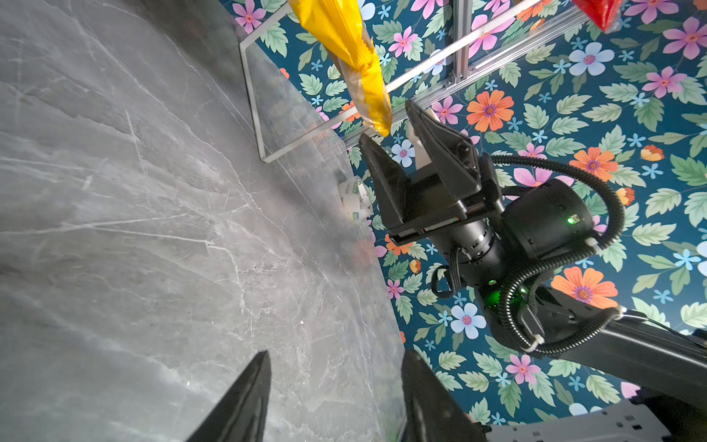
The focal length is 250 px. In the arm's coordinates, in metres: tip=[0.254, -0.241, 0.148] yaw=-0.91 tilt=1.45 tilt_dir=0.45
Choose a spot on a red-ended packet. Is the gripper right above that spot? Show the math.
Red-ended packet: pixel (605, 14)
Spot straight below the gripper: (124, 422)
Error right in the image ≈ 0.020 m
Error up in the image ≈ 0.191 m
Image right, in the arm's axes = (cos(yaw), sin(yaw)) = (cos(-0.91), sin(-0.91)) = (0.614, -0.790)
Image up, in the arm's axes = (-sin(yaw), cos(yaw)) = (0.790, 0.614)
Move = error right × image right + error up × image up = 0.020 × (0.614, -0.790) + 0.191 × (0.790, 0.614) = (0.163, 0.101) m
Goal = tip + move = (0.254, -0.241) + (0.163, 0.101) = (0.417, -0.140) m
Distance to move = √(0.163² + 0.101²) = 0.192 m
Lined up (within 0.02 m)? 0.192 ≥ 0.02, so no
